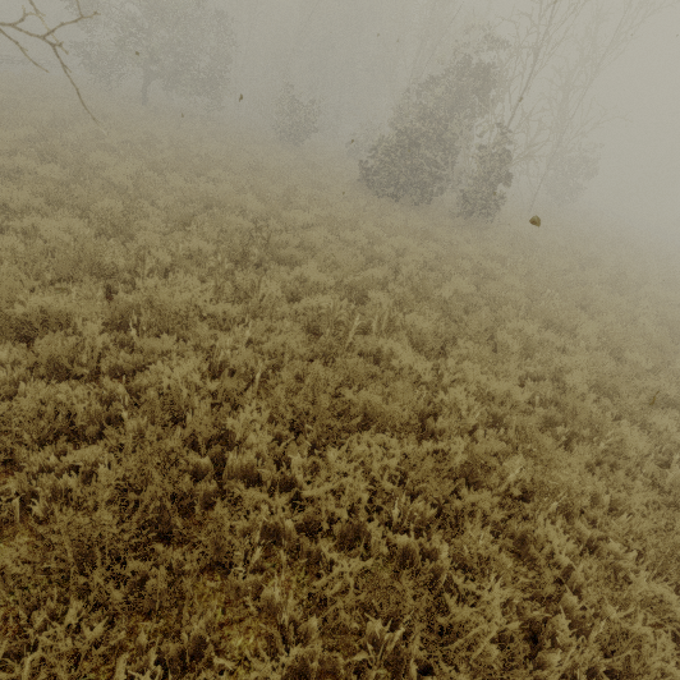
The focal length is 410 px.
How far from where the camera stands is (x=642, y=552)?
385 cm

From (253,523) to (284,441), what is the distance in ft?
3.77

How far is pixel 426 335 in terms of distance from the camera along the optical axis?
6761mm

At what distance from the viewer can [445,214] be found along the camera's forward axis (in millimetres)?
17320

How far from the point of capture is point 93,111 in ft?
63.3

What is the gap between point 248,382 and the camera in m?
5.29

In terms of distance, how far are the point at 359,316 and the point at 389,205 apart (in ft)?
30.0

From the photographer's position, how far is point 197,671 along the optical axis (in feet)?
8.34

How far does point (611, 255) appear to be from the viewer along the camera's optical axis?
1728 centimetres

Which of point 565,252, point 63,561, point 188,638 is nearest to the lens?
point 188,638

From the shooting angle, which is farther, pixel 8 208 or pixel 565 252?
pixel 565 252

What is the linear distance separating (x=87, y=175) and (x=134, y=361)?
334 inches

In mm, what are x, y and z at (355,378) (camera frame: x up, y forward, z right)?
(-514, 5315, 217)

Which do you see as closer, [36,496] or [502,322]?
[36,496]

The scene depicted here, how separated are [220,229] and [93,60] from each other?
26151mm

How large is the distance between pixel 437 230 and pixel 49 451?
1215cm

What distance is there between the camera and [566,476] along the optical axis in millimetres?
4057

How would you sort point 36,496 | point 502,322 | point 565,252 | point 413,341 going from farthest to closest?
point 565,252 → point 502,322 → point 413,341 → point 36,496

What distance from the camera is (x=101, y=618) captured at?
274 cm

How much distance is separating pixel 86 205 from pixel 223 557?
26.8 ft

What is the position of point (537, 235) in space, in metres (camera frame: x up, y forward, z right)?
(4.61, 17.89, 8.78)

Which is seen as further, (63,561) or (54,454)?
(54,454)

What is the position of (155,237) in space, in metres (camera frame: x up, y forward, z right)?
(1.81, 7.53, -3.25)
